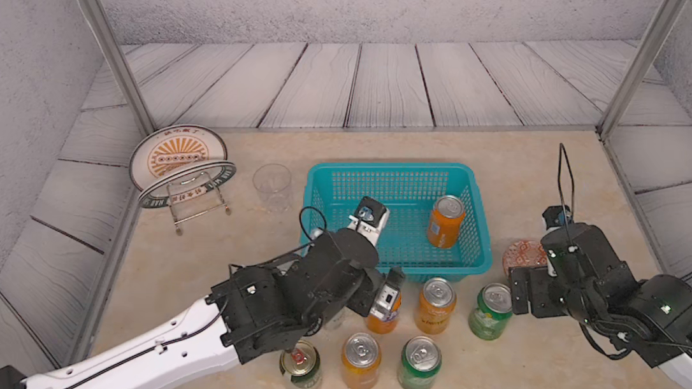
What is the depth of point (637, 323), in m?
0.477
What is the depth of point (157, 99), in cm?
119.6
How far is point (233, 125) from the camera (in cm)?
126.9
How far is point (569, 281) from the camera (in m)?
0.555
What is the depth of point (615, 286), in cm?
52.7
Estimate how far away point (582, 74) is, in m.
1.145
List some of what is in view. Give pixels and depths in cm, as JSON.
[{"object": "green can", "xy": [489, 318], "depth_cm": 81.6}, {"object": "wire plate stand", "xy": [191, 194], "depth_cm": 105.2}, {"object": "decorated plate on stand", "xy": [165, 153], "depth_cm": 98.5}]
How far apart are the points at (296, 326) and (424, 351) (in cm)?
34.3
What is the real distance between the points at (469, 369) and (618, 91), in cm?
76.7
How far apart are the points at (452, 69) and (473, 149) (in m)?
0.211
